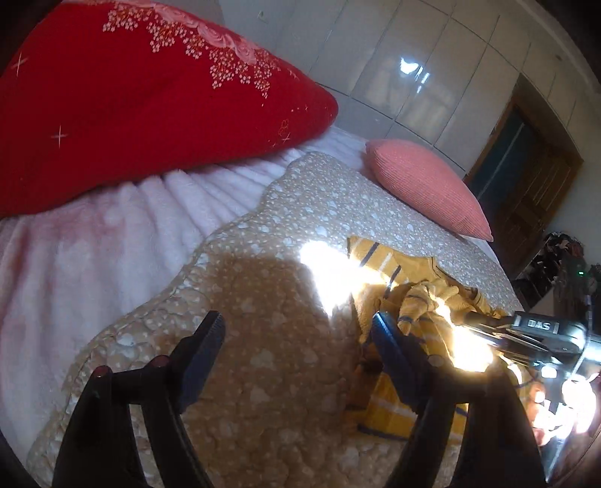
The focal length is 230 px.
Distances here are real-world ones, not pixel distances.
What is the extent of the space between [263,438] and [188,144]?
28.6 centimetres

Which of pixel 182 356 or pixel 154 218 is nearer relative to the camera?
pixel 182 356

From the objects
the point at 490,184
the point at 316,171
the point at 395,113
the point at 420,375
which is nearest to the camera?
the point at 420,375

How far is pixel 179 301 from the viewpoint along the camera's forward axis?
0.150 meters

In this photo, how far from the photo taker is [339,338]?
184mm

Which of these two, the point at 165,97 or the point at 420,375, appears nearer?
the point at 420,375

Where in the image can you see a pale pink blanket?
[75, 270]

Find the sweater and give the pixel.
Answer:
(409, 300)

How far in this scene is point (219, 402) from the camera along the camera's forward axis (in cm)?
11.2

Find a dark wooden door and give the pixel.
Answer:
(525,180)

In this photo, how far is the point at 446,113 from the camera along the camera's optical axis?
4.657 ft

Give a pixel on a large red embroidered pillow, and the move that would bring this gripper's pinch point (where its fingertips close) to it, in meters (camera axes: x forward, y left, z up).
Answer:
[131, 94], offset (0.000, 0.153, 0.179)

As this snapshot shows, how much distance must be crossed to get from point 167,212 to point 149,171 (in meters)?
0.067

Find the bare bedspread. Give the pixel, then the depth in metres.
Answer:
(263, 356), 0.148 metres

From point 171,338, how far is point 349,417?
138 mm

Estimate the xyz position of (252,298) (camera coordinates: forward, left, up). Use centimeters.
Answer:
(18.0, 3.7, -3.8)

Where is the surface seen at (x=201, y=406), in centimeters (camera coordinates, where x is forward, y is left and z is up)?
(10.5, 5.8, -9.2)

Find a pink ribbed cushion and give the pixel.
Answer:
(424,183)

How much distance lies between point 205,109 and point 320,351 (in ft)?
0.874

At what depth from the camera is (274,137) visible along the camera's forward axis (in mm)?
339

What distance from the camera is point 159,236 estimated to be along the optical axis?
0.186 metres

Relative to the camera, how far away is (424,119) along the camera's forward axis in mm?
1526

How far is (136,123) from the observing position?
0.516 ft
